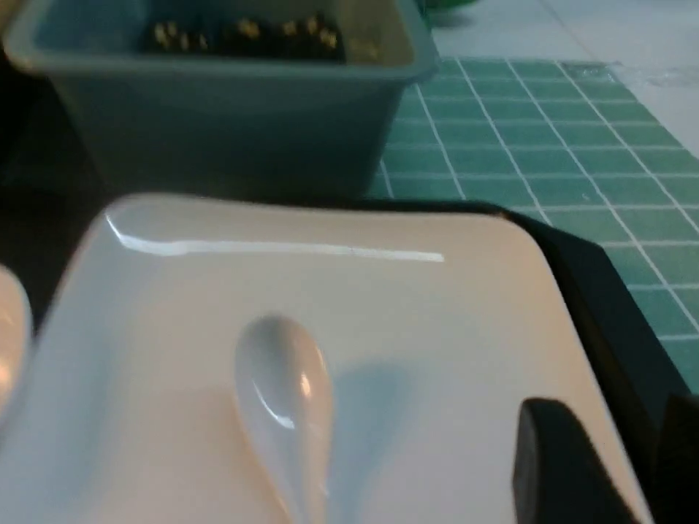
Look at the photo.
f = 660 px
The range from the camera to pixel [512, 378] is three hundred seventeen millimetres.
Pixel [19, 137] and pixel [522, 95] are four hundred forty millimetres apart.
Of the two, pixel [137, 369] and pixel [19, 137], the farther is pixel [19, 137].
The 3D distance between pixel [512, 378] and pixel [199, 114] comes to two hundred one millimetres.
Pixel [199, 114] appears at a camera distance of three hundred thirty-four millimetres.
